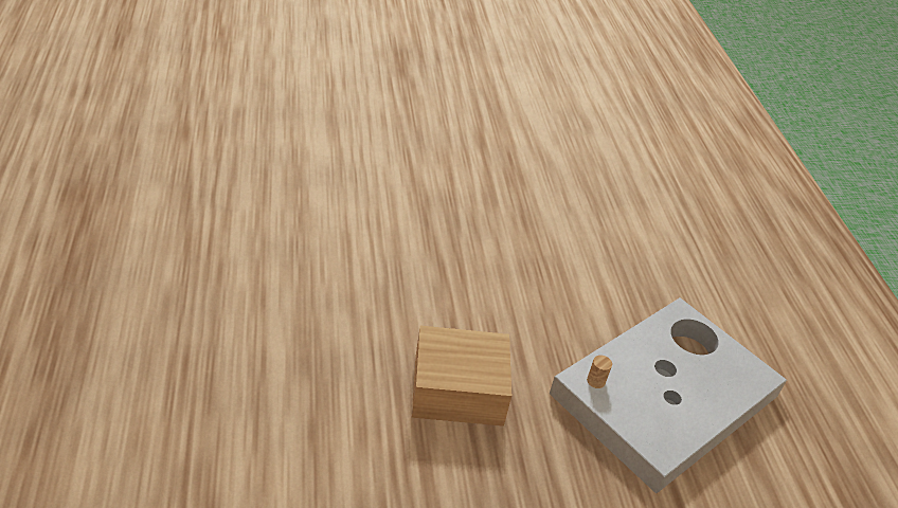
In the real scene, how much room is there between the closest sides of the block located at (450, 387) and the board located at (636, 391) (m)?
~0.031 m.

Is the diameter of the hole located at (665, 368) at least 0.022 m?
Nope.

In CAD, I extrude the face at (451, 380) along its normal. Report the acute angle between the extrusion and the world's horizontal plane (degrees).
~90 deg.

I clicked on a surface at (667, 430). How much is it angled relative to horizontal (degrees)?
~0 deg.

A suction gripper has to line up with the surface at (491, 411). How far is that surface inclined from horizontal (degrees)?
~90 deg.

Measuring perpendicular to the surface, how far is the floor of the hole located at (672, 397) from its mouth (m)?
~0.009 m.

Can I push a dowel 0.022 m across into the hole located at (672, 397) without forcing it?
Nope.

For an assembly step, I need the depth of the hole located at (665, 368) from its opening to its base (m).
~0.009 m.

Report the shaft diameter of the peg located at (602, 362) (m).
~0.012 m.

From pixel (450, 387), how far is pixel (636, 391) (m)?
~0.124 m.

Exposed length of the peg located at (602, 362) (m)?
~0.018 m.

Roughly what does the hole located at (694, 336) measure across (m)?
~0.033 m.

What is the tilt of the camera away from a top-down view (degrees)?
~48 deg.

